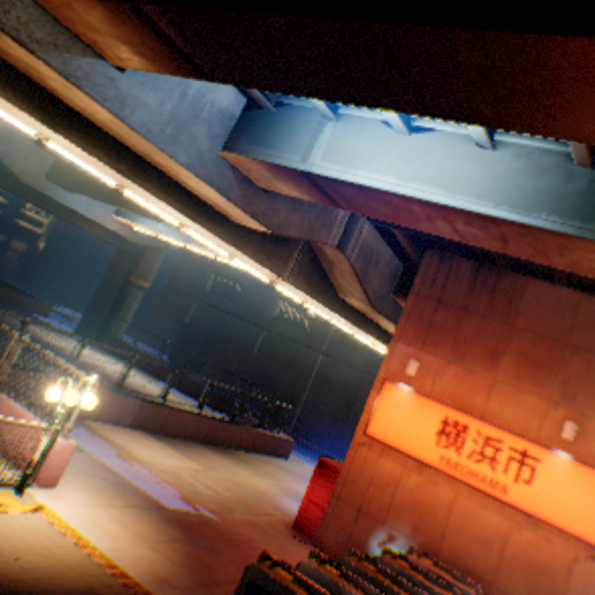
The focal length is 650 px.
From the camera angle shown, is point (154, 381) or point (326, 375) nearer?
point (154, 381)

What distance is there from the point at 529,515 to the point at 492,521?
96 centimetres

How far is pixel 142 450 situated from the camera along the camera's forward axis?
2085 cm

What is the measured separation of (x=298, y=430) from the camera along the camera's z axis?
4852cm

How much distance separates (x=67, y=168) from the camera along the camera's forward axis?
1386 inches

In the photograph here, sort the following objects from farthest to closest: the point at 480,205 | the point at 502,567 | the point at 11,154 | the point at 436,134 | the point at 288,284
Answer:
1. the point at 11,154
2. the point at 288,284
3. the point at 502,567
4. the point at 436,134
5. the point at 480,205

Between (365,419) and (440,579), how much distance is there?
16.5 ft

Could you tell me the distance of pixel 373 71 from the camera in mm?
7726

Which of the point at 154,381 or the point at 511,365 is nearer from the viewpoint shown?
the point at 511,365

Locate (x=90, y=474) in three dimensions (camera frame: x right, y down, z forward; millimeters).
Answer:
(-4637, 3779, 16109)

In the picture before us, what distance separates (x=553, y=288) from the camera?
1780cm

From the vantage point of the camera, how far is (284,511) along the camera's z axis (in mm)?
21393

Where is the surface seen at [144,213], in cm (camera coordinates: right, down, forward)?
(-759, -448, 3280)

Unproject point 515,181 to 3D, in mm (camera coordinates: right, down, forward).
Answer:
(3861, -2097, 11044)

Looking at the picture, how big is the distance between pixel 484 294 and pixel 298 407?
31169mm

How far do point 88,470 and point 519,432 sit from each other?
10566mm

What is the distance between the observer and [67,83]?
11309 mm

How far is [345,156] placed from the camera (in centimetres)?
1293

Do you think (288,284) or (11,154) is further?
(11,154)

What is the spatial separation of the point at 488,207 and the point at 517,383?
7.90 m

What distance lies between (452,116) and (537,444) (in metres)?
11.4

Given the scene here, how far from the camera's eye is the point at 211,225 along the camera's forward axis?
17.3m

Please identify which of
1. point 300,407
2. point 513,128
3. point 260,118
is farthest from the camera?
point 300,407
